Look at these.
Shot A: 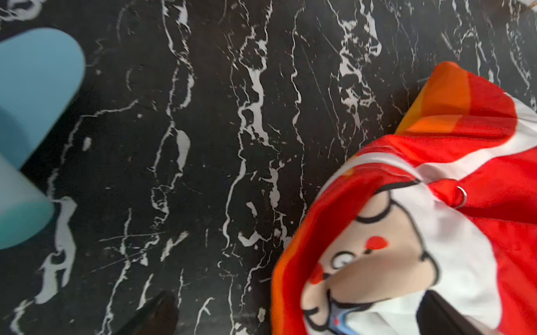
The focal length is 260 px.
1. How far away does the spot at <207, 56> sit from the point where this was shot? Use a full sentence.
Seen from the camera, the spot at <207, 56> lies at a depth of 21.2 cm.
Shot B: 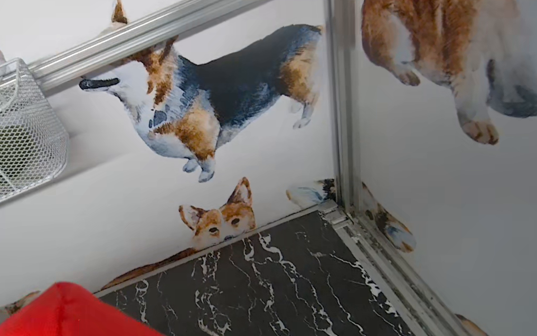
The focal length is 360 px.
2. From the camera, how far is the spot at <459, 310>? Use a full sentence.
The spot at <459, 310> lies at roughly 59.4 cm from the camera.
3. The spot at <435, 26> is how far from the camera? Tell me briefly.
The depth of the spot at <435, 26> is 42.1 cm.
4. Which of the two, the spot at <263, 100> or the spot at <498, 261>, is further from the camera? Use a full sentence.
In this photo, of the spot at <263, 100> and the spot at <498, 261>, the more distant one is the spot at <263, 100>.
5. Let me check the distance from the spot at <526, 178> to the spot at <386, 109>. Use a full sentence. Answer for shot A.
The segment joining the spot at <526, 178> and the spot at <386, 109> has a length of 13.2 cm.
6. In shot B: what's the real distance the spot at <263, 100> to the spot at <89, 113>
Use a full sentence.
The spot at <263, 100> and the spot at <89, 113> are 26.8 cm apart.
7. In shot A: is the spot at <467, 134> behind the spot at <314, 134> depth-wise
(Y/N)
N
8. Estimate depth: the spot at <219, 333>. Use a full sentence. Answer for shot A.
The spot at <219, 333> appears at a camera distance of 17.9 cm.
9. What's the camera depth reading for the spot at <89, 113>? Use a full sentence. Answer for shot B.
The photo places the spot at <89, 113> at a depth of 47.8 cm.
